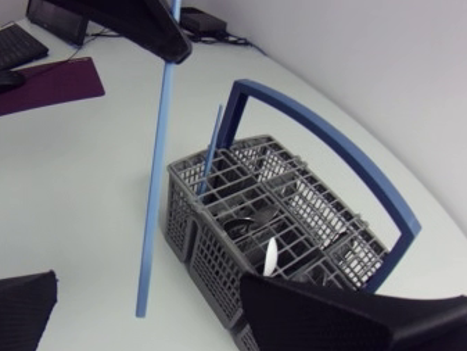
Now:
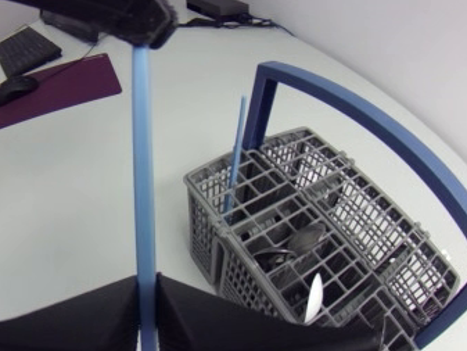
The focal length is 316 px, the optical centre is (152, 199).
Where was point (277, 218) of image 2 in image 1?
[242, 201]
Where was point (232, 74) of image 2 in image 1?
[206, 86]
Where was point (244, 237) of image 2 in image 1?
[214, 214]
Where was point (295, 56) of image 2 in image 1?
[265, 73]
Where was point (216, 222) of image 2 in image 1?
[193, 201]
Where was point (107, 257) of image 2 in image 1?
[92, 236]
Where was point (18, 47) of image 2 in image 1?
[6, 43]
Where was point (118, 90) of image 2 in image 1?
[102, 92]
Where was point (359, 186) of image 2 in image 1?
[310, 183]
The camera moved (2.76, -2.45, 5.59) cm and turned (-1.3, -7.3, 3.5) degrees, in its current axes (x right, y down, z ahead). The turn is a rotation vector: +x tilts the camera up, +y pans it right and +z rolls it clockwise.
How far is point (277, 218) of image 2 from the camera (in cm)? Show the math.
In image 1: (242, 201)
Lens distortion: too large to triangulate
Depth ≈ 22.6 cm
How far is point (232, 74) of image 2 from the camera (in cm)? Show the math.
In image 1: (206, 86)
Lens distortion: too large to triangulate
Depth ≈ 61.8 cm
